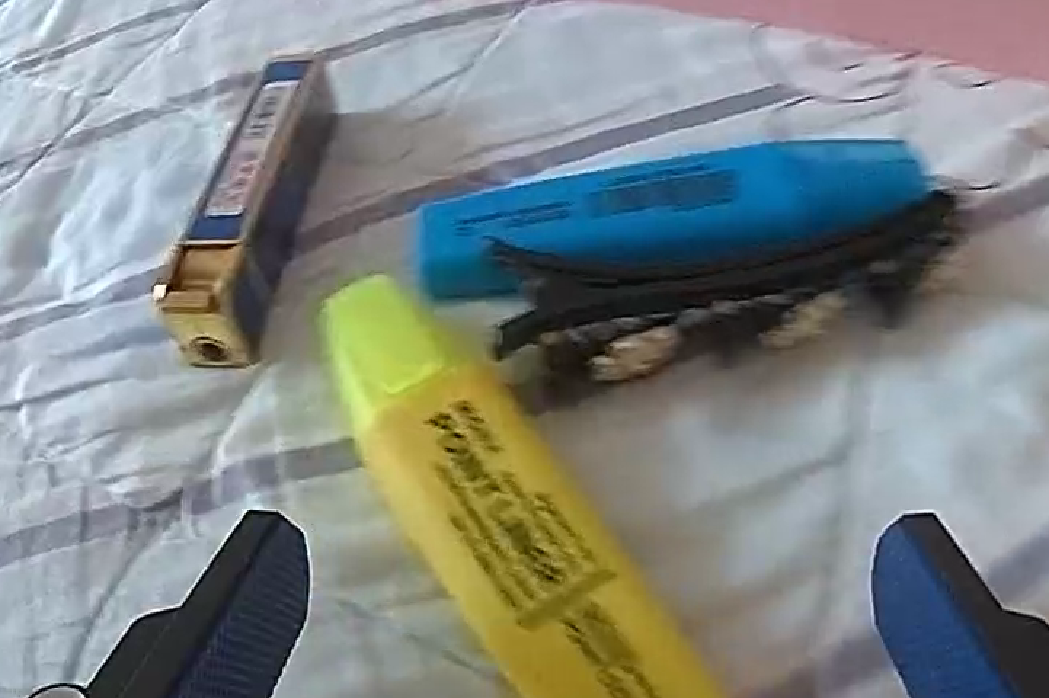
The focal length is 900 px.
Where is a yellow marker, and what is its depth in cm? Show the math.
Location: (485, 503)
Edge pixels: (448, 590), (581, 493)
Size in the image = √((581 - 448)² + (590 - 493)²) = 165 px
Real size ≈ 2.4 cm
Distance from the camera = focal length · real size / size in the image = 900 · 2.4 / 165 = 13.1 cm
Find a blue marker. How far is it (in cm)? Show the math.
Location: (744, 201)
Edge pixels: (416, 254), (924, 170)
Size in the image = √((924 - 416)² + (254 - 170)²) = 515 px
Real size ≈ 10.3 cm
Distance from the camera = focal length · real size / size in the image = 900 · 10.3 / 515 = 18.0 cm
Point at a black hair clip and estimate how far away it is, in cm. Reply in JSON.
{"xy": [598, 326], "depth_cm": 15.5}
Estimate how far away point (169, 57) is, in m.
0.245
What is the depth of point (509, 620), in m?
0.119
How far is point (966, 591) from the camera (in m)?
0.090
